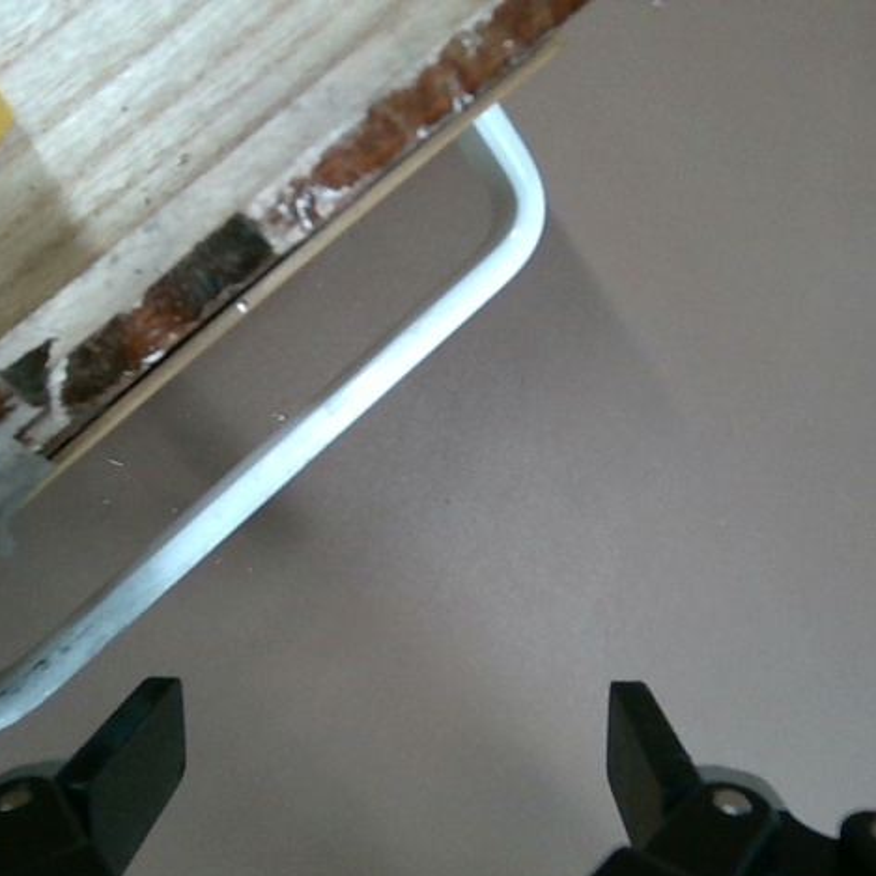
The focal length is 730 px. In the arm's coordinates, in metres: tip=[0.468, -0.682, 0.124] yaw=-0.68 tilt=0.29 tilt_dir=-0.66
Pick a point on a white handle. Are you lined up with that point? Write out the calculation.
White handle: pixel (206, 516)
Spot straight below the gripper: (319, 590)
Offset right in the image: about -0.038 m
Offset up in the image: about 0.053 m
Image right, in the arm's axes = (cos(yaw), sin(yaw)) = (cos(-0.68), sin(-0.68)) = (0.778, -0.629)
Image up, in the arm's axes = (-sin(yaw), cos(yaw)) = (0.629, 0.778)
Move = offset right * image right + offset up * image up = -0.038 * (0.778, -0.629) + 0.053 * (0.629, 0.778) = (0.004, 0.065) m
New position = tip + move = (0.468, -0.682) + (0.004, 0.065) = (0.472, -0.617) m
Length of the move = sqrt(0.004^2 + 0.065^2) = 0.065 m
Lined up (within 0.02 m)? 0.065 >= 0.02, so no
